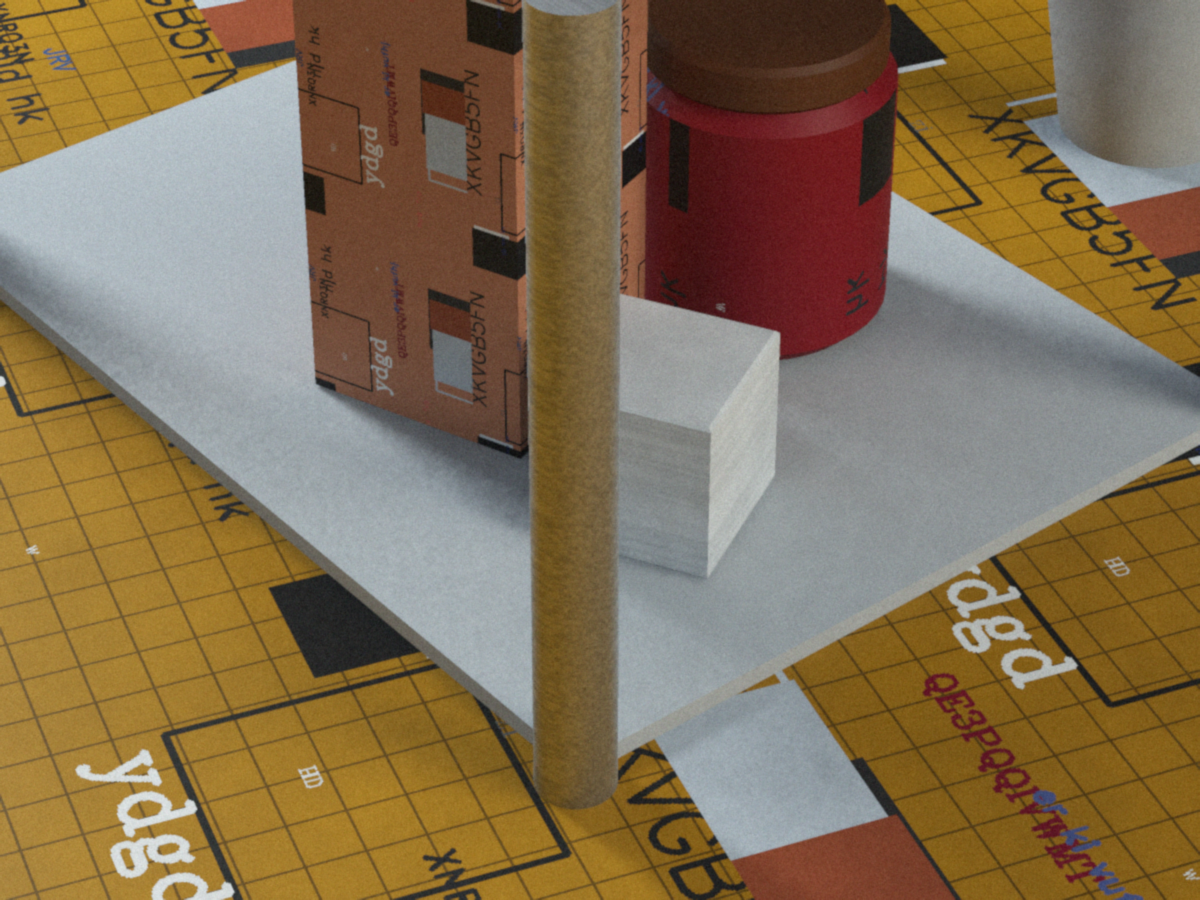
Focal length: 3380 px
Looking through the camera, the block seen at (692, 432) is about 90 cm away.
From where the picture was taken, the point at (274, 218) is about 107 cm away.
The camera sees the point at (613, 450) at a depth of 80 cm.
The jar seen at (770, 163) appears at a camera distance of 96 cm.
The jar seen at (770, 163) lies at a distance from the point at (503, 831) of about 22 cm.
